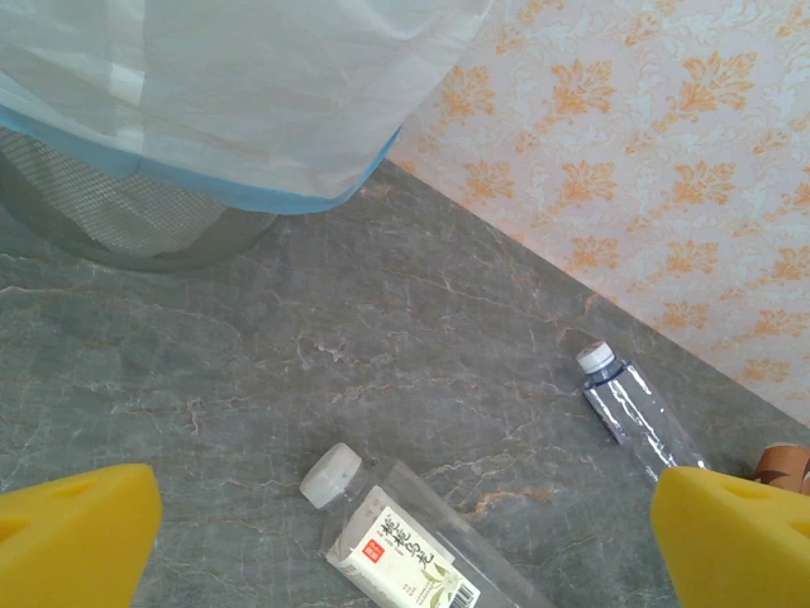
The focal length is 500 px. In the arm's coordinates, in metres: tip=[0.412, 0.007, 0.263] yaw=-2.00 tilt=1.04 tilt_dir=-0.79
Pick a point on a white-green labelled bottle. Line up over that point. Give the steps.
White-green labelled bottle: at (405, 551)
Where the gripper would land: (189, 542)
Offset right in the image: about 0.114 m
Offset up in the image: about -0.005 m
Image right, in the arm's axes = (cos(yaw), sin(yaw)) = (cos(-2.00), sin(-2.00)) = (-0.416, -0.909)
Image up, in the arm's axes = (-sin(yaw), cos(yaw)) = (0.909, -0.416)
Move = offset right * image right + offset up * image up = 0.114 * (-0.416, -0.909) + (-0.005) * (0.909, -0.416) = (-0.052, -0.102) m
Target = tip + move = (0.412, 0.007) + (-0.052, -0.102) = (0.360, -0.095) m
Distance to move = sqrt((-0.052)^2 + (-0.102)^2) = 0.114 m
Lined up already (within 0.02 m)? 0.114 >= 0.02, so no
